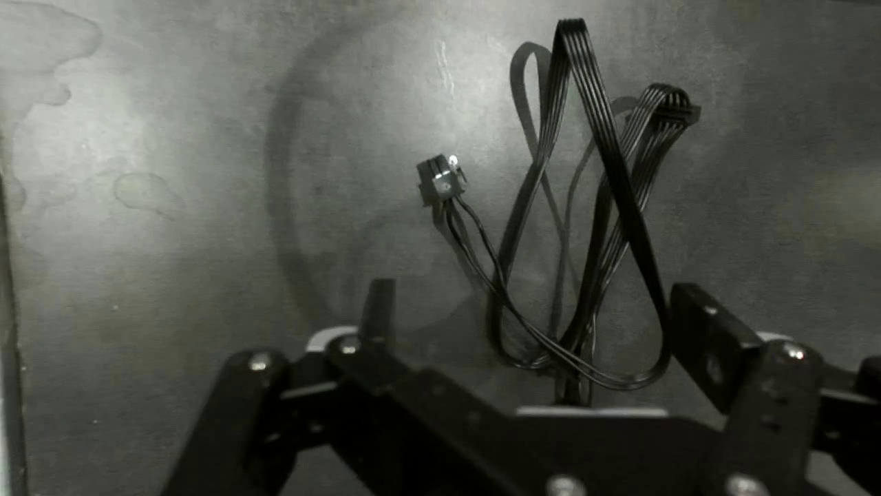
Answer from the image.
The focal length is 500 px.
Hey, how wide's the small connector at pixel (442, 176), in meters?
~0.022 meters

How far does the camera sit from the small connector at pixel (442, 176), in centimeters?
~24.2 centimeters

